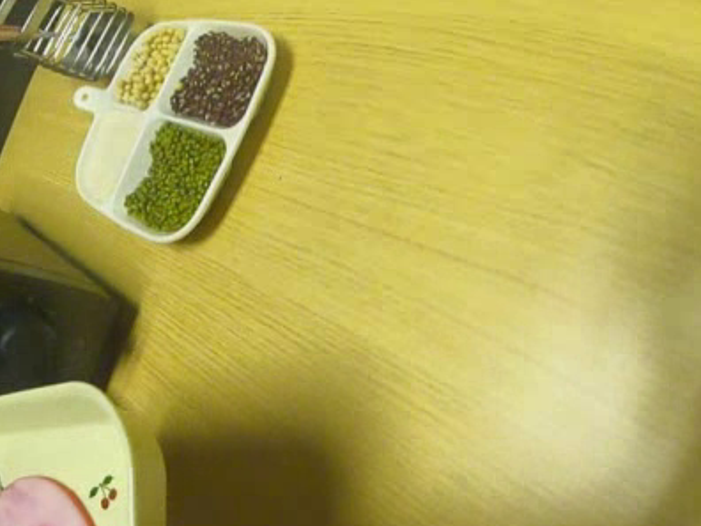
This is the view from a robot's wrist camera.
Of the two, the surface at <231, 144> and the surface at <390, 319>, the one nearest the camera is the surface at <390, 319>.
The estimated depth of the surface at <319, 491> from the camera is 24.9 cm.
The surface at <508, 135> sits 24.0 cm from the camera.
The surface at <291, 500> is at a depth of 25.5 cm.
